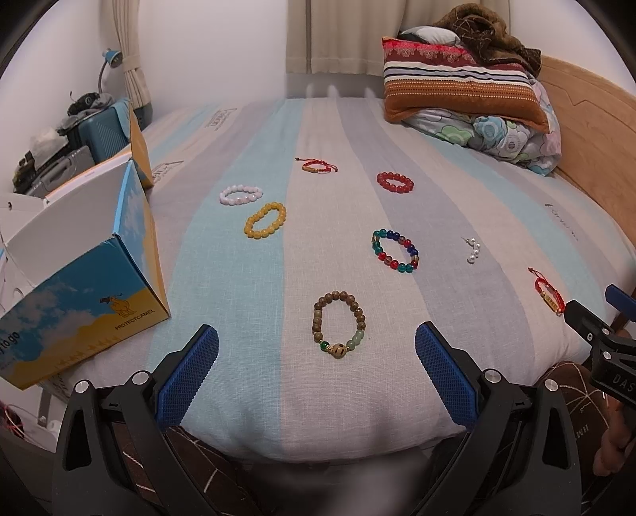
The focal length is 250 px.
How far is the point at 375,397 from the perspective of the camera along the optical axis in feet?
0.579

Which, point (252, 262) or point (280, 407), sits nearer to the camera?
point (280, 407)

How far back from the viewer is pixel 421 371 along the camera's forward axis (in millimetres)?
187

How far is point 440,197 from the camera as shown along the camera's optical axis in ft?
1.314

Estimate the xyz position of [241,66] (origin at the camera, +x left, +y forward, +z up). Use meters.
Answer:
(0.381, 0.913, 1.000)

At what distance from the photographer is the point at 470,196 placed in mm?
411

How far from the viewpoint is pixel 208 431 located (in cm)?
15.7

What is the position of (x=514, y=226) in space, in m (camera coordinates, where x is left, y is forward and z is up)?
(-0.372, 0.342, 0.065)

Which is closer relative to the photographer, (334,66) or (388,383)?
(388,383)

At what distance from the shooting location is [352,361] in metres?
0.199

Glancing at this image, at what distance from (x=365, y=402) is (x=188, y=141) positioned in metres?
0.946

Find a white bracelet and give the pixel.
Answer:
(241,194)

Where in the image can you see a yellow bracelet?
[266,220]

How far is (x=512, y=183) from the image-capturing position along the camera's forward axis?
49.1 cm

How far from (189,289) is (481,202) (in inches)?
20.51

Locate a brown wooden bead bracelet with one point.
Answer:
(338, 329)

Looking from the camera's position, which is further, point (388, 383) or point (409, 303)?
point (409, 303)

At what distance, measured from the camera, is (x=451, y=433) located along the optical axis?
15.3 centimetres

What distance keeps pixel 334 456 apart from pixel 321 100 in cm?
126.7

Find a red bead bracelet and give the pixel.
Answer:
(394, 182)

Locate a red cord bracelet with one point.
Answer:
(316,165)

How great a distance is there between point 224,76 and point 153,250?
1192 millimetres

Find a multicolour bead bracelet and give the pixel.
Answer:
(394, 250)
